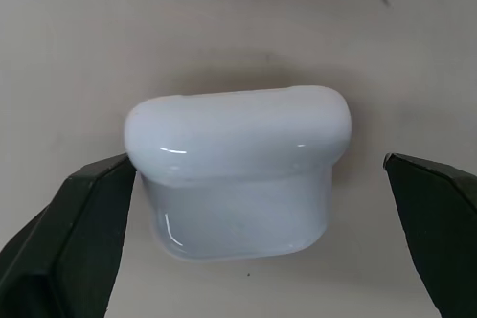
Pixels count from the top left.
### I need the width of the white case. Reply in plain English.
Probably around 45 mm.

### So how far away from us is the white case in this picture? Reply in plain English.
83 mm, roughly.

